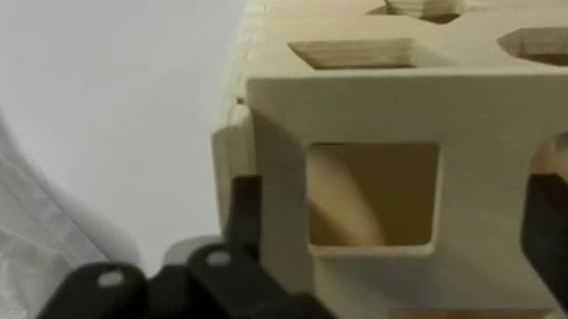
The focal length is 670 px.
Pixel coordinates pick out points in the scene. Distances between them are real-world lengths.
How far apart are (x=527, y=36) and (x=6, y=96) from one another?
23.0cm

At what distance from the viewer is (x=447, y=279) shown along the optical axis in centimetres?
18.7

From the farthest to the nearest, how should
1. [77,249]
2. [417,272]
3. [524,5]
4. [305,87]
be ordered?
[77,249]
[524,5]
[417,272]
[305,87]

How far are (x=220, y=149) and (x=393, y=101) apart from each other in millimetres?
44

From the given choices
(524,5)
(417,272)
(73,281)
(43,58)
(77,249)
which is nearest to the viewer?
(73,281)

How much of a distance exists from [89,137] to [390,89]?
19.6 cm

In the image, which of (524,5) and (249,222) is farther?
(524,5)

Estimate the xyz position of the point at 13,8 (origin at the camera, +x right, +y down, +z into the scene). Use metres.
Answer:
(-0.120, -0.067, 0.290)

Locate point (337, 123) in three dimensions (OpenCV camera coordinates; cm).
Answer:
(1.3, -0.9, 16.7)

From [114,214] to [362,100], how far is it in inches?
8.18

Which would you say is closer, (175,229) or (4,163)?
(4,163)

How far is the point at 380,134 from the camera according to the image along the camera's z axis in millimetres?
168

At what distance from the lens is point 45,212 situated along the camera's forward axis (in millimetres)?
329

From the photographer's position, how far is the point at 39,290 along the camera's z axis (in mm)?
321

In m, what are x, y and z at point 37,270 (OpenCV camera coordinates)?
(-0.116, 0.052, 0.315)

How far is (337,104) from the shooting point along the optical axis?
16.5 cm

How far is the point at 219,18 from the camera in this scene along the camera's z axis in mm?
289

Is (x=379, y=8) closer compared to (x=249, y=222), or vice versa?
(x=249, y=222)

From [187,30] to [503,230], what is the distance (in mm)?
170

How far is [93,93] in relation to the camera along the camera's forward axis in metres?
0.307

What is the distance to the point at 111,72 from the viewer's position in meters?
0.302

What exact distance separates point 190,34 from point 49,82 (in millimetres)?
71

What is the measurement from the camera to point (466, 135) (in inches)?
6.62
